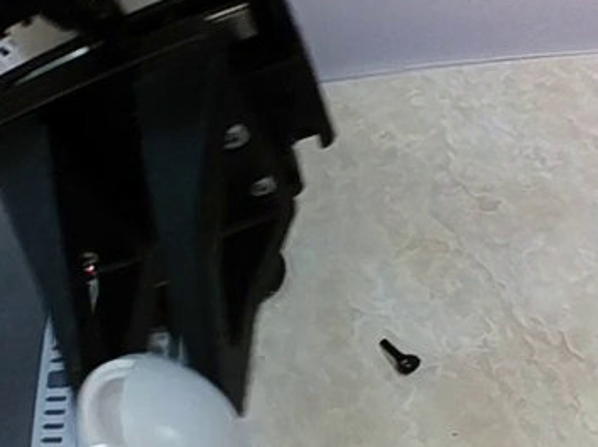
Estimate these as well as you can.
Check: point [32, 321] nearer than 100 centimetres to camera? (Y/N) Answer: Y
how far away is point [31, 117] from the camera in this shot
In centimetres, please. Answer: The depth is 13.0 centimetres.
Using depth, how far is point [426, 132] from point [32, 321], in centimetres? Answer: The distance is about 38.3 centimetres.
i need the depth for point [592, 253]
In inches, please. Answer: 16.5 inches.
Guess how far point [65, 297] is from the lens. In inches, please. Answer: I'd estimate 4.5 inches.
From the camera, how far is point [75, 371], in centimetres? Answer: Approximately 11.1 centimetres.
